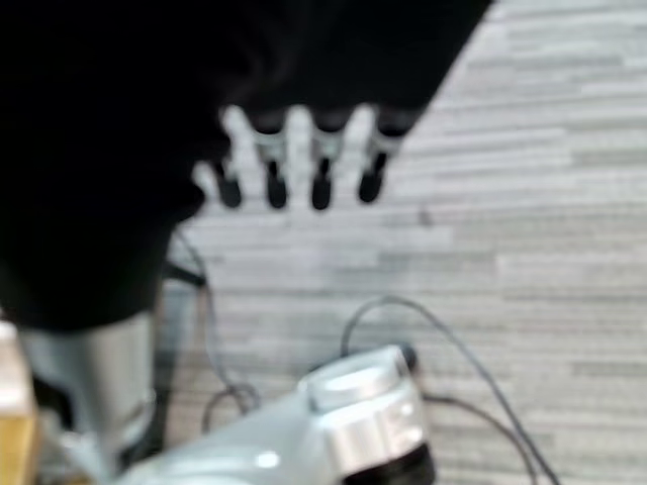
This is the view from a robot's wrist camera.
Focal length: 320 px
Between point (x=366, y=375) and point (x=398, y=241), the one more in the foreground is point (x=366, y=375).
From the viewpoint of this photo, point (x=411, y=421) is 315 mm away.
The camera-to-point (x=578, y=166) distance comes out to 647 mm.
